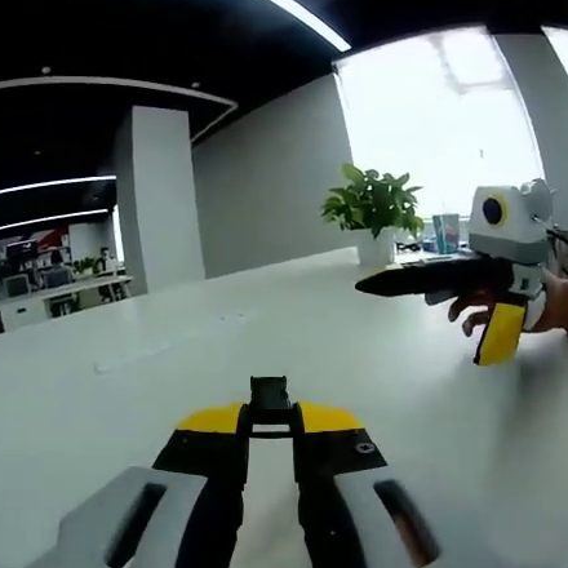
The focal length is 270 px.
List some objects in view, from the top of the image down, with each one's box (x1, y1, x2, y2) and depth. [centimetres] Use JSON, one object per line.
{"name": "green potted plant", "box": [321, 164, 423, 267], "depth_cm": 82.3}
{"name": "green potted plant", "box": [74, 257, 97, 275], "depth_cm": 407.7}
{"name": "black office chair", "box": [44, 267, 79, 318], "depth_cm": 304.6}

